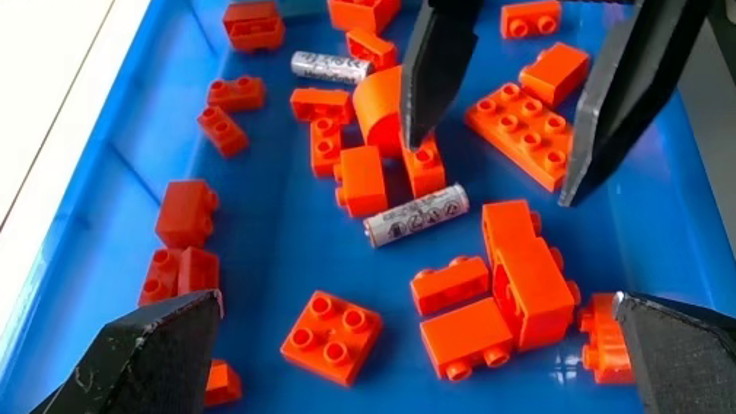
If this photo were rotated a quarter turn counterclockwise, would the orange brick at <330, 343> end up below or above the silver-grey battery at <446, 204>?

below

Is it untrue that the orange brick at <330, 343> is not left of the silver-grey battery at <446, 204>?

yes

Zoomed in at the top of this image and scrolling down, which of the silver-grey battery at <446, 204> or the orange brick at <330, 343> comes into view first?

the silver-grey battery

